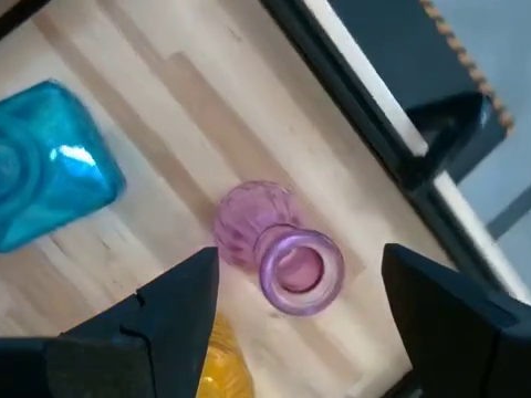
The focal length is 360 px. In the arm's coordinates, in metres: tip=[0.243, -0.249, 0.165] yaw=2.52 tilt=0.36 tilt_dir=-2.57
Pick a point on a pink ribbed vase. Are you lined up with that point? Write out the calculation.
Pink ribbed vase: pixel (269, 253)
Spot straight below the gripper: (283, 242)
Gap right in the picture: about -0.005 m
Gap up in the picture: about -0.005 m
Picture right, in the arm's axes = (cos(yaw), sin(yaw)) = (cos(2.52), sin(2.52)) = (-0.813, 0.582)
Picture up, in the arm's axes = (-sin(yaw), cos(yaw)) = (-0.582, -0.813)
Move = gap right * picture right + gap up * picture up = -0.005 * (-0.813, 0.582) + (-0.005) * (-0.582, -0.813) = (0.007, 0.001) m
Target = tip + move = (0.243, -0.249) + (0.007, 0.001) = (0.250, -0.248) m
Length of the move = sqrt(0.007^2 + 0.001^2) = 0.007 m
Lined up (within 0.02 m)? 0.007 < 0.02, so yes
